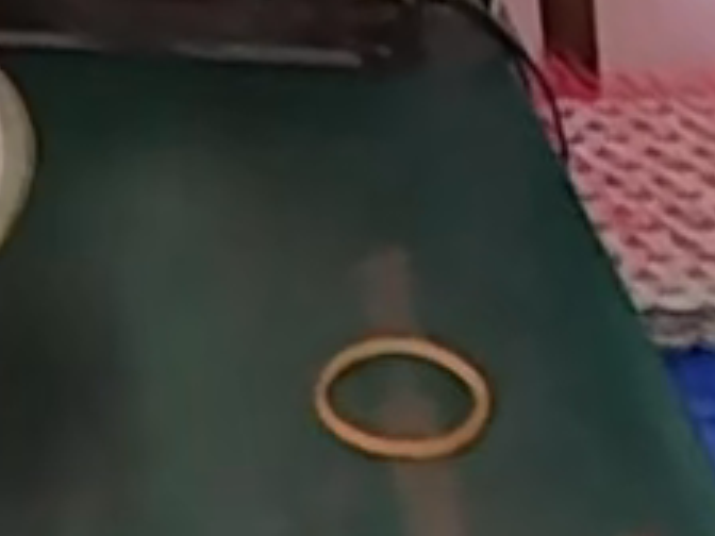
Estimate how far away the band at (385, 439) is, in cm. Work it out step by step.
Endpoints: (312, 398), (493, 398)
Real size ≈ 3.3 cm
Apparent size = 493 − 312 = 181 px
Focal length ≈ 1970 px
Depth = focal length × real size / apparent size = 1970 × 3.3 / 181 = 35.9 cm
